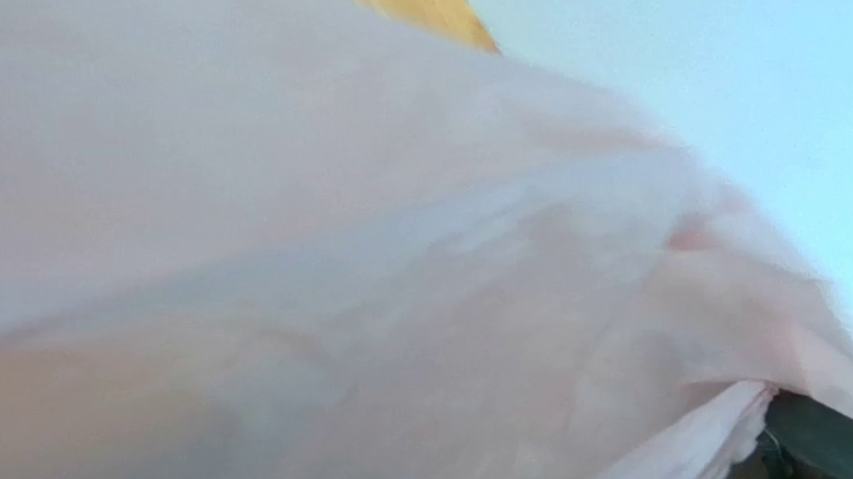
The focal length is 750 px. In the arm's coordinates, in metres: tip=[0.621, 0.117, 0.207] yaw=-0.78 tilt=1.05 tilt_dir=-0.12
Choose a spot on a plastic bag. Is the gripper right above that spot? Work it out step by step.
Plastic bag: pixel (304, 330)
Spot straight below the gripper: (174, 206)
Offset right in the picture: about 0.015 m
Offset up in the picture: about -0.036 m
Picture right, in the arm's axes = (cos(yaw), sin(yaw)) = (cos(-0.78), sin(-0.78)) = (0.711, -0.703)
Picture up, in the arm's axes = (-sin(yaw), cos(yaw)) = (0.703, 0.711)
Move = offset right * picture right + offset up * picture up = 0.015 * (0.711, -0.703) + (-0.036) * (0.703, 0.711) = (-0.015, -0.036) m
New position = tip + move = (0.621, 0.117) + (-0.015, -0.036) = (0.606, 0.081) m
Length of the move = sqrt((-0.015)^2 + (-0.036)^2) = 0.039 m
Lined up (within 0.02 m)? 0.039 >= 0.02, so no
